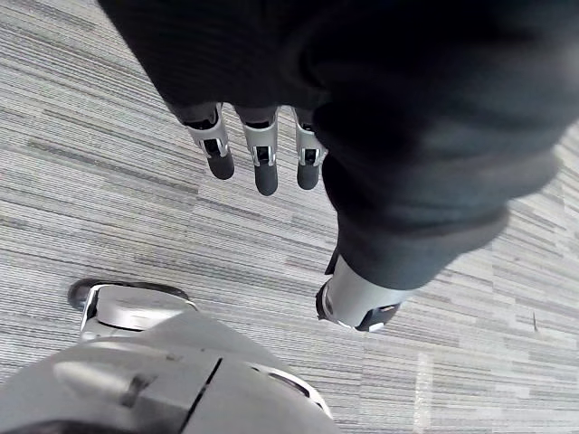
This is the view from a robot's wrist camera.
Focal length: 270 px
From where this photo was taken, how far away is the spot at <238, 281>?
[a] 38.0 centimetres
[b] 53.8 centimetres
[b]
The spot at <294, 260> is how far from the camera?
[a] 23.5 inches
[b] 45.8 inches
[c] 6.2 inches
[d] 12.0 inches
[a]
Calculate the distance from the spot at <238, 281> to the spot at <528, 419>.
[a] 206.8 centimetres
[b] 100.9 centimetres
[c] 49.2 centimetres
[b]
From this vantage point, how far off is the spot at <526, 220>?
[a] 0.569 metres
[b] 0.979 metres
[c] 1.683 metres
[b]
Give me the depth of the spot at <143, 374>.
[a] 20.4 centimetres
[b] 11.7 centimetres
[b]
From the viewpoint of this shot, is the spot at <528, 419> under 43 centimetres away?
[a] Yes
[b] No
[b]
